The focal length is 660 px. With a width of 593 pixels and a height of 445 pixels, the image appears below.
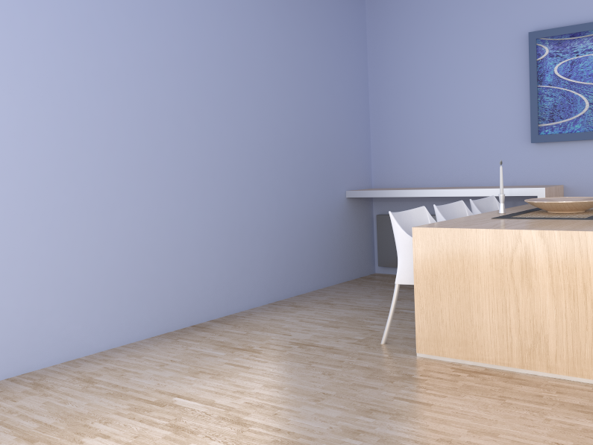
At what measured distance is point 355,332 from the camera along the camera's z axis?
167 inches

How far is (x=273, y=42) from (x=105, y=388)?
3.08 meters

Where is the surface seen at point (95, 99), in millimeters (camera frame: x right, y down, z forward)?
(-1215, -746, 4008)

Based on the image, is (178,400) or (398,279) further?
(398,279)

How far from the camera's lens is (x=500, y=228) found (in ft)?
10.9

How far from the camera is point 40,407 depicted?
10.3 feet

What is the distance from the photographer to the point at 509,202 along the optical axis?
5.64 meters

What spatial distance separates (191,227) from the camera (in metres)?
4.63

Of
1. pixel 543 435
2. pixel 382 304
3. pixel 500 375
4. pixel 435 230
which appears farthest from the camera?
pixel 382 304

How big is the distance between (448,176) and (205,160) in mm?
2379

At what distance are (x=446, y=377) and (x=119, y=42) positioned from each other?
278cm

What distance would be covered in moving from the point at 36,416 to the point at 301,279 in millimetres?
2900

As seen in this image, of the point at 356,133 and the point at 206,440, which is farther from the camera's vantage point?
the point at 356,133

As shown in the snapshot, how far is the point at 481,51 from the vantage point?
5.67 metres

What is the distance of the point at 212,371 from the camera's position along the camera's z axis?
3.57 m

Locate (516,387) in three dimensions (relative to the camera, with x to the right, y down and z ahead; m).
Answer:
(1.03, 0.77, 3.10)

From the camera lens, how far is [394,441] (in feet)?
8.40

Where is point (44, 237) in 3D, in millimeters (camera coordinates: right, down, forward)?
(-1425, 84, 3765)

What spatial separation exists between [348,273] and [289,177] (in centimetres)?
123

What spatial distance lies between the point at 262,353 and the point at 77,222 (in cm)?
134

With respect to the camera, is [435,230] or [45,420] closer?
[45,420]

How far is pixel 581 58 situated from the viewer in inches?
201

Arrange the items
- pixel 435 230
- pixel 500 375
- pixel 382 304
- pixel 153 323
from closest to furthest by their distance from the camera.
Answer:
1. pixel 500 375
2. pixel 435 230
3. pixel 153 323
4. pixel 382 304
